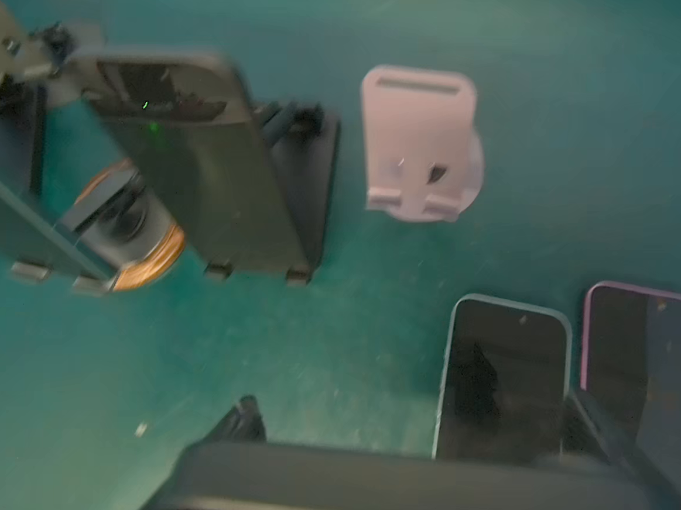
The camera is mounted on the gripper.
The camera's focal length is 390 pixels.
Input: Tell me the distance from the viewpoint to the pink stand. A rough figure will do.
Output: Somewhere near 20 centimetres.
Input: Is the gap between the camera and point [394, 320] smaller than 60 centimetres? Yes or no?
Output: yes
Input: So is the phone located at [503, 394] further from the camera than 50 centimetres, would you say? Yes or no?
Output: no
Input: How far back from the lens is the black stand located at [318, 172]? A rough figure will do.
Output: Roughly 29 centimetres.
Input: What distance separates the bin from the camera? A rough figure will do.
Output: This photo doesn't show any bin.
